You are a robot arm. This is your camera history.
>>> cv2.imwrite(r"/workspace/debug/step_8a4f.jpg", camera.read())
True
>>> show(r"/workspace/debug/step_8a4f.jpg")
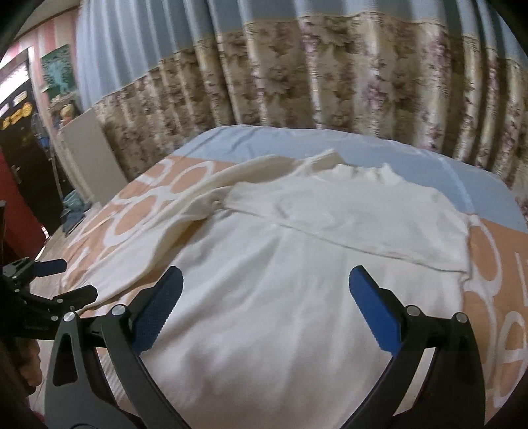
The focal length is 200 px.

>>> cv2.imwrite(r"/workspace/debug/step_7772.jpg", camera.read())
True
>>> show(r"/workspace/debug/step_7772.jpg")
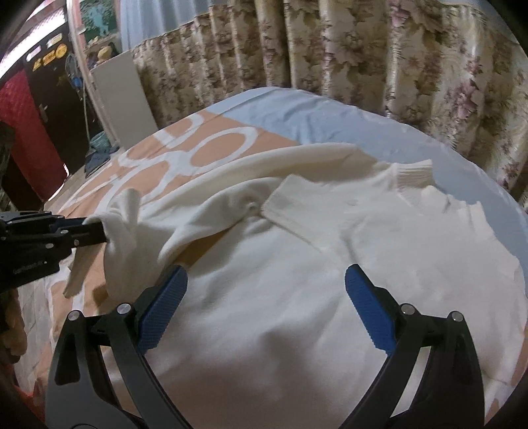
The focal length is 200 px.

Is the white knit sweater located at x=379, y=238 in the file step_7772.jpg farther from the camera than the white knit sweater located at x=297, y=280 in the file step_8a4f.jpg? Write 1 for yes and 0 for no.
0

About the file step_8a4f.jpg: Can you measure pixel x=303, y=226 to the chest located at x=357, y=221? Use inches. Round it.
3

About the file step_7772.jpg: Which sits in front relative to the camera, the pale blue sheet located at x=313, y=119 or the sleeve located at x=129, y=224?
sleeve

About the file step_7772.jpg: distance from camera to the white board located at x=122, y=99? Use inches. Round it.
39

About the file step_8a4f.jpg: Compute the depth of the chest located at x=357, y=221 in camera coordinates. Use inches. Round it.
10

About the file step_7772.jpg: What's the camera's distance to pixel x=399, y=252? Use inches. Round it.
6

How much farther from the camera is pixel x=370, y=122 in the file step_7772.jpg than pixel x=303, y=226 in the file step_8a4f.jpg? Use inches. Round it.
3

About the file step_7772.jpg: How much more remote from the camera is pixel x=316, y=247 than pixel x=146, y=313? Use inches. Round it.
5

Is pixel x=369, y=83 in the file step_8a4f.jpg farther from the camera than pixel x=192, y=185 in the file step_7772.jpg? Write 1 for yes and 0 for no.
1

